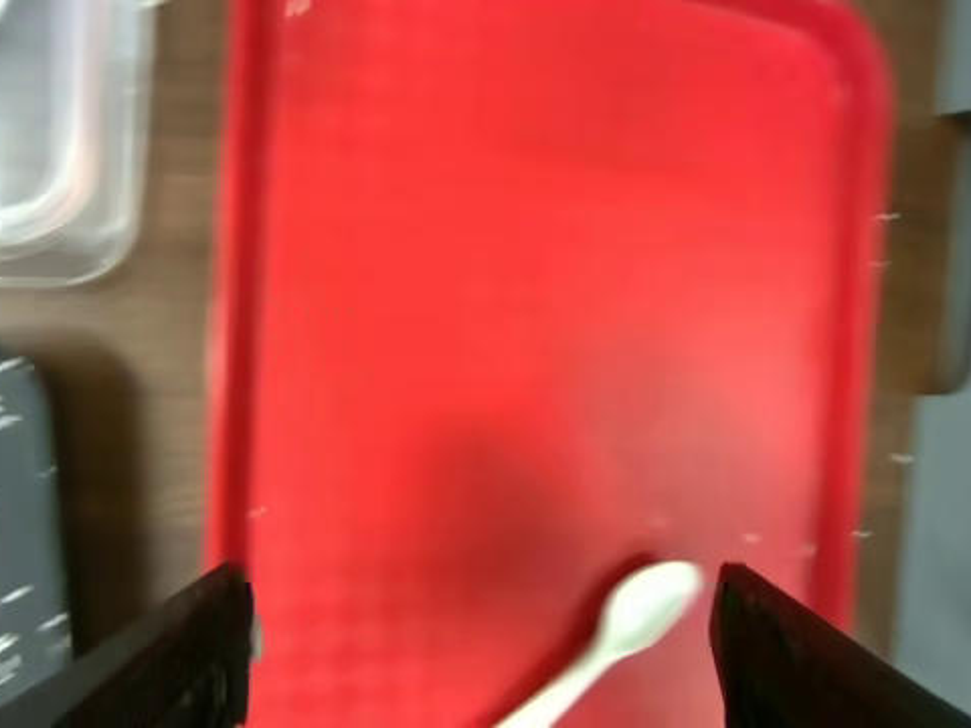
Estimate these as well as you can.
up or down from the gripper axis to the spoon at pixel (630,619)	down
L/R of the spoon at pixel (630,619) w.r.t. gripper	right
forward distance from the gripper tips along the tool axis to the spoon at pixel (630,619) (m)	0.141
